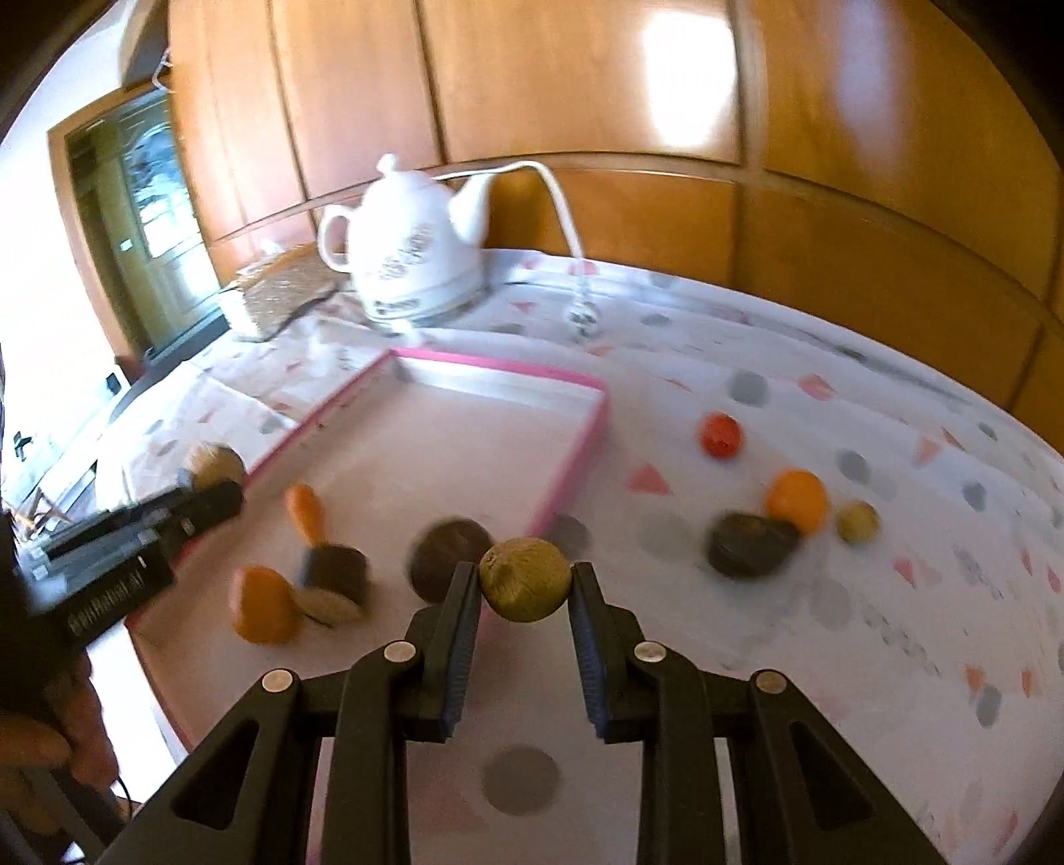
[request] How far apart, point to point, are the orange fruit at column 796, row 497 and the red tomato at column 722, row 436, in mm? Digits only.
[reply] 64
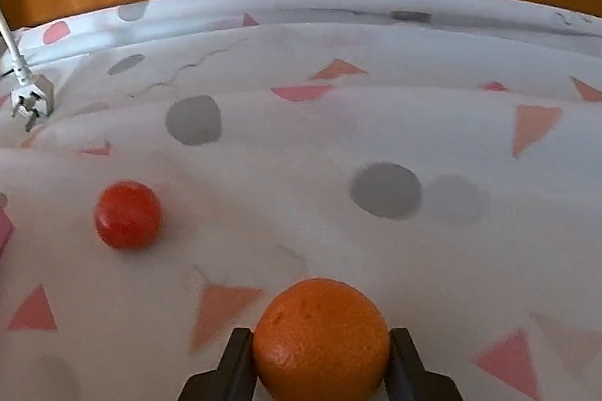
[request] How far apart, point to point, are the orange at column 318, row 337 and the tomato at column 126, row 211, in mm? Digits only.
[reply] 97
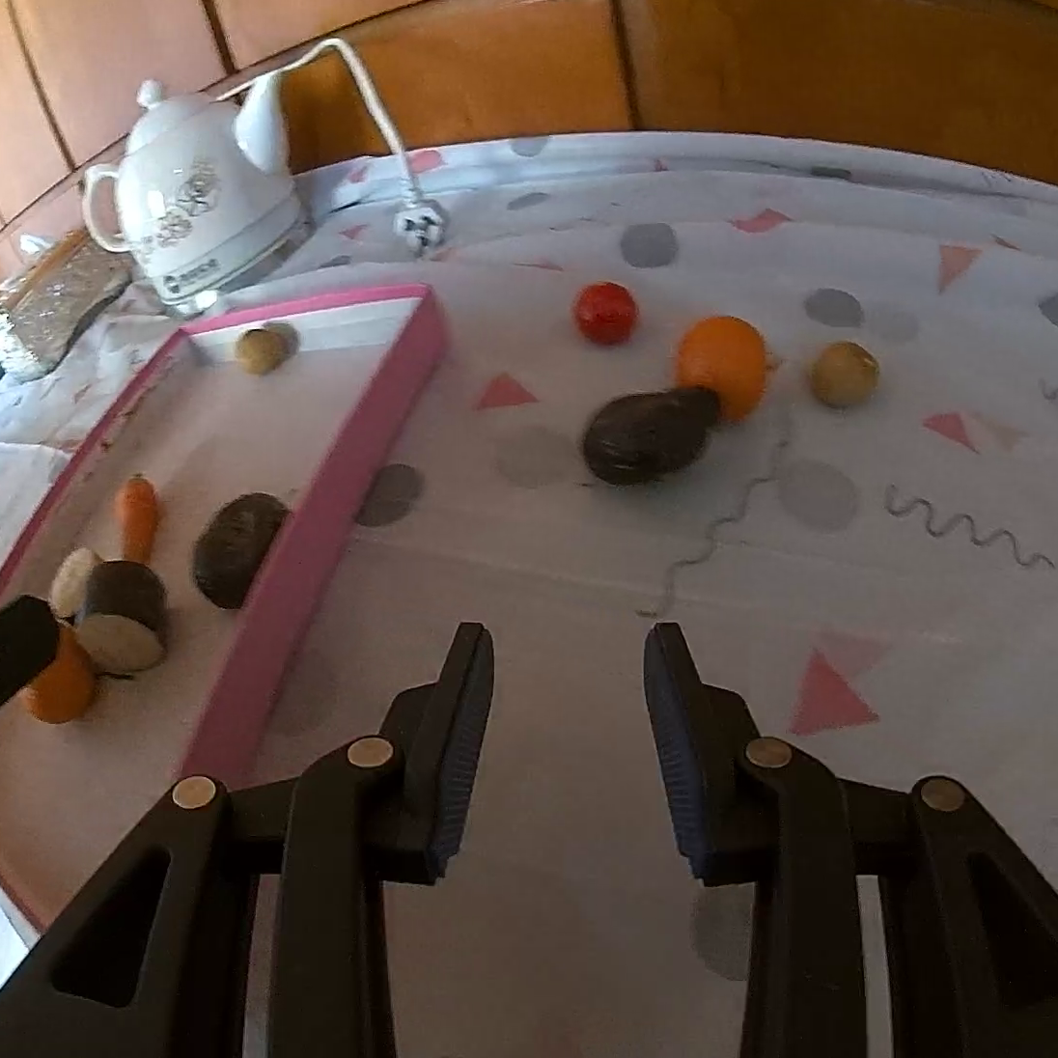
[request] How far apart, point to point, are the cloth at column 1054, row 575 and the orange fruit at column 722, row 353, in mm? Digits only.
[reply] 144
